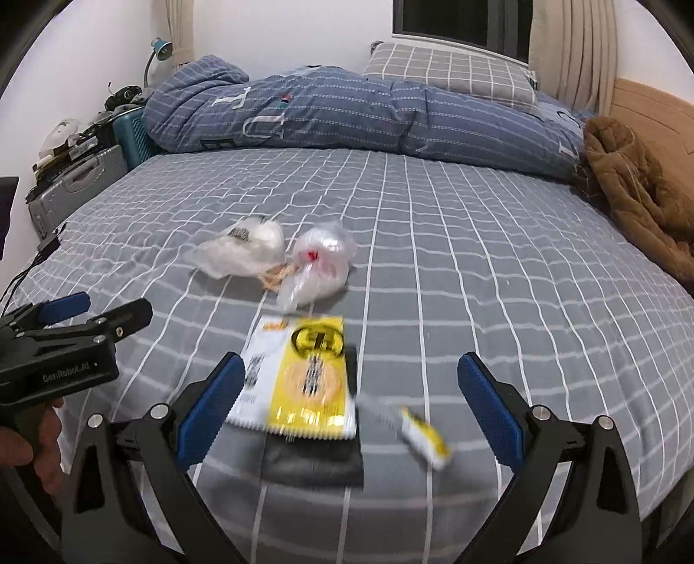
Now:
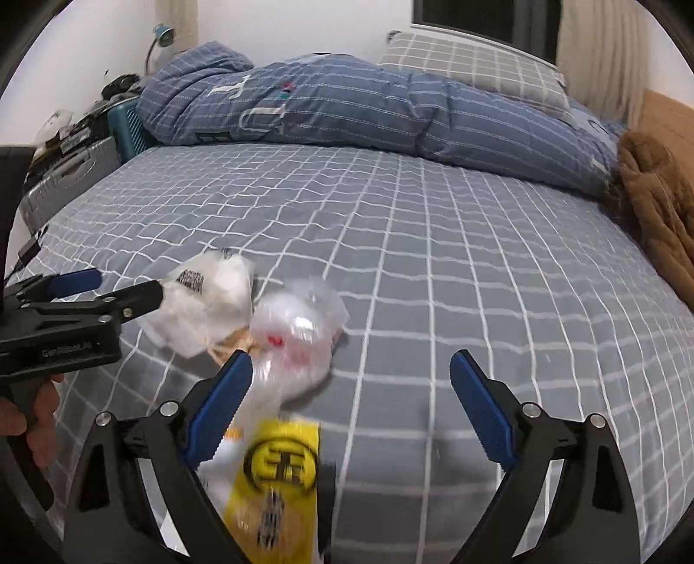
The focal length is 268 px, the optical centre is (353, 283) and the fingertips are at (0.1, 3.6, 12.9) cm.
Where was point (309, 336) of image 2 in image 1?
[336, 248]
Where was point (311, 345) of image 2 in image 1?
[337, 256]
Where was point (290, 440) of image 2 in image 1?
[323, 326]
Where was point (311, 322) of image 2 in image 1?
[336, 241]
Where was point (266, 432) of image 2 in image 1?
[306, 323]
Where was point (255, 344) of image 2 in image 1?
[294, 269]
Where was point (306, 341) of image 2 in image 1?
[334, 252]
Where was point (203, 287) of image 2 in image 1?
[249, 239]
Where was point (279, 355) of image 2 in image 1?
[315, 266]
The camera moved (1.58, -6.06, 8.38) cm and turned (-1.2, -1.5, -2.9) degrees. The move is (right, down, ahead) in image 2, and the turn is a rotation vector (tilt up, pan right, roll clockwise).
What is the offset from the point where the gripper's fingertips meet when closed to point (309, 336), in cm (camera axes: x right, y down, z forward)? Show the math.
Match in image 1: (336, 248)
Lens distortion: small
Without the rotation = (336, 248) rotated by (1.2, 1.5, 2.9) degrees = (345, 242)
Shift in y = 242 - 336 = -94 px
Pixels from centre = 242 - 283 = -41 px
Depth = (focal length · move down - pixels from centre · move ahead) / shift = (268 · (-6.06) - (-41) · 8.38) / (-94) = (-1624.08 - (-343.58)) / (-94) = -1280.5 / (-94) = 13.6 cm
Right of the camera = (x - centre x) · depth / focal length = (309 - 353) · 13.6 / 268 = -2.2 cm
Down from the camera = (y - centre y) · depth / focal length = (336 - 283) · 13.6 / 268 = 2.7 cm
Offset = (right, down, depth) - fingertips = (-2.2, 2.7, 13.6) - (0.1, 3.6, 12.9) = (-2.3, -0.9, 0.7) cm
Would the fingertips close on that exact spot? maybe
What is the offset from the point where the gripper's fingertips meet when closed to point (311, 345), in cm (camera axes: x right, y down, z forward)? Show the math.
Match in image 1: (337, 256)
Lens distortion: small
Without the rotation = (337, 256) rotated by (1.2, 1.5, 2.9) degrees = (346, 250)
Shift in y = 250 - 345 = -95 px
Pixels from centre = 250 - 283 = -33 px
Depth = (focal length · move down - pixels from centre · move ahead) / shift = (268 · (-6.06) - (-33) · 8.38) / (-95) = (-1624.08 - (-276.54)) / (-95) = -1347.54 / (-95) = 14.2 cm
Right of the camera ≈ -2.3 cm
Down from the camera ≈ 3.4 cm
Offset = (right, down, depth) - fingertips = (-2.3, 3.4, 14.2) - (0.1, 3.6, 12.9) = (-2.4, -0.2, 1.3) cm
Would the fingertips close on that exact spot? maybe
